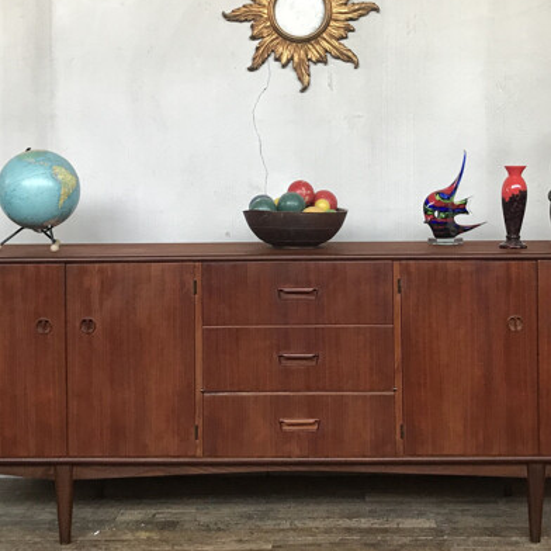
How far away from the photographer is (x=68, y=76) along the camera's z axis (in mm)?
3664

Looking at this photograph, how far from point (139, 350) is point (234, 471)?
0.51 m

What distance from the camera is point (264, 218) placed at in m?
3.12

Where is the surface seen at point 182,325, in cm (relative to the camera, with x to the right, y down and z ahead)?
(-31, 16, 302)

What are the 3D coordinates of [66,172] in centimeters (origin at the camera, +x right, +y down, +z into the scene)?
(-75, -37, 319)

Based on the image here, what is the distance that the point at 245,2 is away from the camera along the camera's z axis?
11.8 ft

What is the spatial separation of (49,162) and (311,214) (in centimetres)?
95

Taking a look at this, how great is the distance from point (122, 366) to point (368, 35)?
1657 millimetres

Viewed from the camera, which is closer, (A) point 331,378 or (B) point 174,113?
(A) point 331,378

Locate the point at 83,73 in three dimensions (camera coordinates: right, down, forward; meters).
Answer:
(-0.80, -0.84, 3.66)

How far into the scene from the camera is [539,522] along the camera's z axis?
3027 mm

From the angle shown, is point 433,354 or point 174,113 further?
point 174,113

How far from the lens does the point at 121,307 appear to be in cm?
303

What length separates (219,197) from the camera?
3.68m

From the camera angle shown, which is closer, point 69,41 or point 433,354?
point 433,354

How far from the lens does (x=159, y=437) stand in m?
3.06

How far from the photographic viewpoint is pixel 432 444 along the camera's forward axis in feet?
9.85

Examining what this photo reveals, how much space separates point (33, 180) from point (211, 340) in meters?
0.85

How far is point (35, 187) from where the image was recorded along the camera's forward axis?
313cm

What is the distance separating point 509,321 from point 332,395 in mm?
642

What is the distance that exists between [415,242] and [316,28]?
3.21 ft
